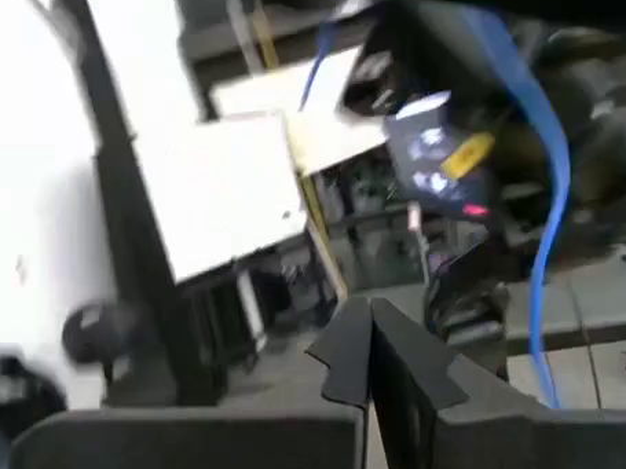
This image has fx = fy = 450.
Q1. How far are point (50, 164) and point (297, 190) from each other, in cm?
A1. roughly 158.1 centimeters

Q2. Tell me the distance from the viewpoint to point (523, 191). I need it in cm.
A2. roughly 28.5 centimeters

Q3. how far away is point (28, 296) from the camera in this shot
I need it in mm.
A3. roughly 2550 millimeters

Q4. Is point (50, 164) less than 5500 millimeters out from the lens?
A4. yes

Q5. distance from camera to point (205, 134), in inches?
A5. roughly 111.9 inches

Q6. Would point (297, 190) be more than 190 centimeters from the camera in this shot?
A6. yes

